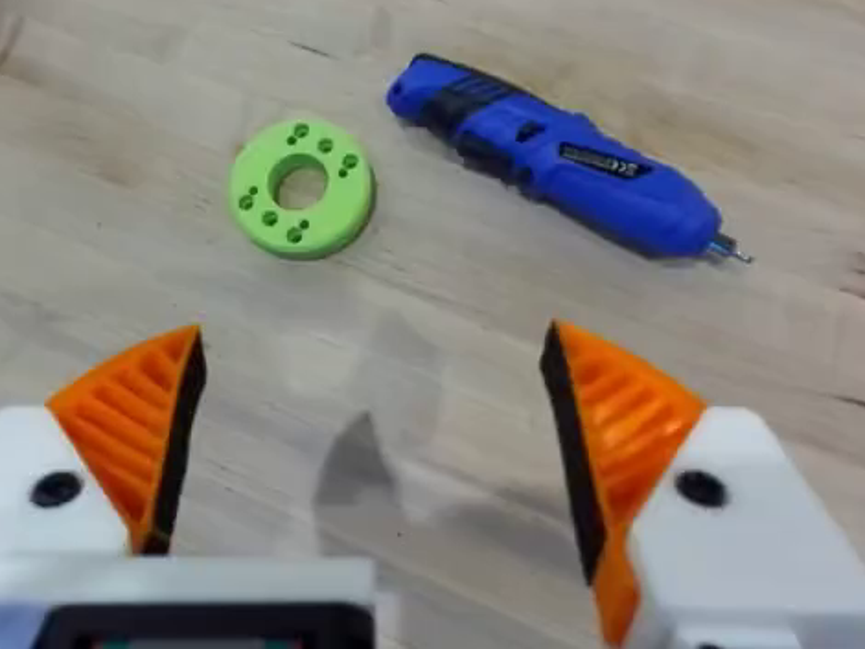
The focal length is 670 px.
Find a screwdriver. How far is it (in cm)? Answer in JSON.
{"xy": [534, 144], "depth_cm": 38.2}
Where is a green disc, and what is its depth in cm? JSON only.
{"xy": [310, 232], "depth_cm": 40.6}
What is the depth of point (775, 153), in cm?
40.8
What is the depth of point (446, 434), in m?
0.390
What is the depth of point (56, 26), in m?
0.487
